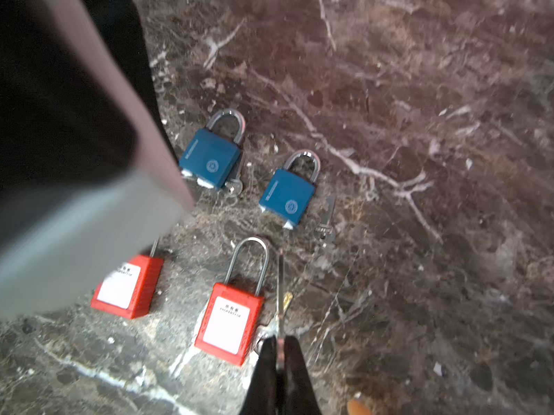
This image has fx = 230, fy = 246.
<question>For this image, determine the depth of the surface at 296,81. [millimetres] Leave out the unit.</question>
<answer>238</answer>
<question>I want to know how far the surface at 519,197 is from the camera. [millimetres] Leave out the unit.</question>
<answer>193</answer>
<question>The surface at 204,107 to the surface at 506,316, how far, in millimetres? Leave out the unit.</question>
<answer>308</answer>
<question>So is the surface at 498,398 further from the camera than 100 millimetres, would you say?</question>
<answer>Yes.</answer>
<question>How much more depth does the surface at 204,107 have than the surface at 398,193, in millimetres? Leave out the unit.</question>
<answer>38</answer>
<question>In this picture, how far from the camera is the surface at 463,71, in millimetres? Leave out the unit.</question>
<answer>224</answer>
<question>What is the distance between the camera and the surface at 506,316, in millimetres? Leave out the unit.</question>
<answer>174</answer>
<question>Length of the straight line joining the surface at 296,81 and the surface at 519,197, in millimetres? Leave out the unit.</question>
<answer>216</answer>
